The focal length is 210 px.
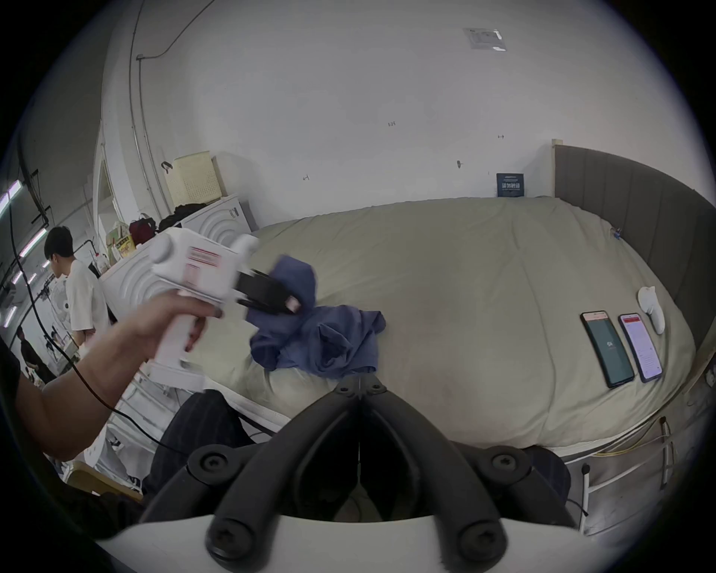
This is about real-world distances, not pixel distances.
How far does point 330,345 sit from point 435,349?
6.47 inches

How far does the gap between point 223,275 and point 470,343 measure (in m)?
0.358

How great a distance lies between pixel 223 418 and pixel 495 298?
593mm

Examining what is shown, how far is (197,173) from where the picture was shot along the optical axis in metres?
1.214

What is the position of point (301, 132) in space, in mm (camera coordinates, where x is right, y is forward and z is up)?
(-369, 1111, 1007)

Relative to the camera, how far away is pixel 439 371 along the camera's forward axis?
280 millimetres

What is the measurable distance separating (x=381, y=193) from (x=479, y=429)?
4.187 ft

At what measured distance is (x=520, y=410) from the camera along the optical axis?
19.0 centimetres

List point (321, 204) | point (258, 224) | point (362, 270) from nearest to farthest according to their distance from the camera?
point (362, 270), point (321, 204), point (258, 224)

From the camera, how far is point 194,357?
450 mm

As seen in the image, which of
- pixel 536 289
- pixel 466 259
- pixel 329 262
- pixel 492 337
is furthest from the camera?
pixel 329 262

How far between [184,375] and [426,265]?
0.530 meters

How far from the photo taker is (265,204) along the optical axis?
153.2 centimetres

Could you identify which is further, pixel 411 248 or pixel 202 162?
pixel 202 162

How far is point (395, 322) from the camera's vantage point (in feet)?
1.259

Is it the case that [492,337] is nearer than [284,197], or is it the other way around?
[492,337]

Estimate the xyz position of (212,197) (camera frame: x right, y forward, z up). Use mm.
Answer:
(-1212, 1391, 744)

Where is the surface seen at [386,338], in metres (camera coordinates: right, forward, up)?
(0.049, 0.357, -0.089)

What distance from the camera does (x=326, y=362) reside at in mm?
295

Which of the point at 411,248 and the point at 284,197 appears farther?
the point at 284,197

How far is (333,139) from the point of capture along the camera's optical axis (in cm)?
109.9

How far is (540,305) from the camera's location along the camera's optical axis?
30.8cm

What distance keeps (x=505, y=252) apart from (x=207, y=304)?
0.633 metres
